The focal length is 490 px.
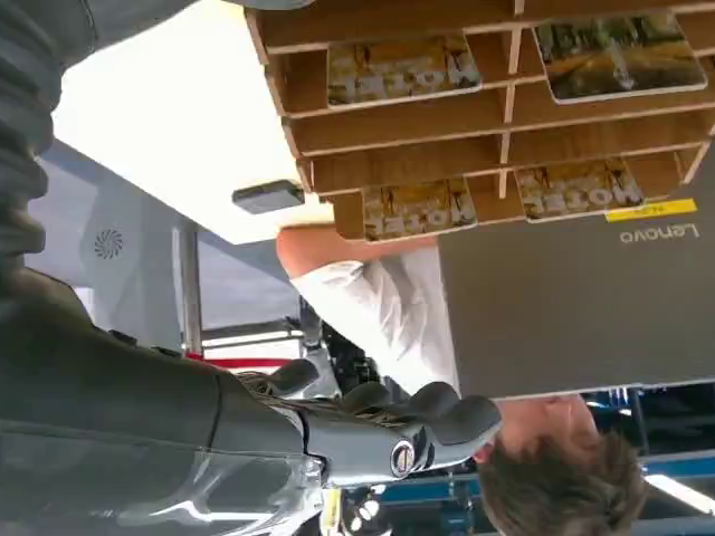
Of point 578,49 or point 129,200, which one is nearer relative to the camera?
point 578,49

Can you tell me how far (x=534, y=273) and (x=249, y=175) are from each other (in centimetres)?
29.4

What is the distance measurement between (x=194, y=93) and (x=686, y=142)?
1.038 ft

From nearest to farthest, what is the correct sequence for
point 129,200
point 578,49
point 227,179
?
1. point 578,49
2. point 227,179
3. point 129,200

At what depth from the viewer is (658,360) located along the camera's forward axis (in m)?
0.32

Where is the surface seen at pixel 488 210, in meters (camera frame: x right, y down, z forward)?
(0.070, -0.030, 0.254)

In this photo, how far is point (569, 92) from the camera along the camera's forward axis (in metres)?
0.16

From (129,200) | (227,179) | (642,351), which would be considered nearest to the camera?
(642,351)

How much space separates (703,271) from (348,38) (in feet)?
1.04

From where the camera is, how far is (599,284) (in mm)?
351

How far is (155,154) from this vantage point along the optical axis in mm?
437

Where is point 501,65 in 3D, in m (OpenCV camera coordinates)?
(0.058, -0.083, 0.195)

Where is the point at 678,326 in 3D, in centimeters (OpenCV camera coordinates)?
(22.6, 4.1, 33.0)

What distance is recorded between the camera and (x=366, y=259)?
689mm

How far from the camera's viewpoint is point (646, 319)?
0.34m

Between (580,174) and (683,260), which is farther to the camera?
(683,260)

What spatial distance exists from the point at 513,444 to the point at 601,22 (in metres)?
0.56

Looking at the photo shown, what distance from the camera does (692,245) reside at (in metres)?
0.35

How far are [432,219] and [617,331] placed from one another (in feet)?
0.65

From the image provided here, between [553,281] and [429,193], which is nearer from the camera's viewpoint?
[429,193]

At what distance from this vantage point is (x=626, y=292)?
1.134ft

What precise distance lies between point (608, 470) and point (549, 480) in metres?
0.07

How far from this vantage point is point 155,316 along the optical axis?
4.600ft
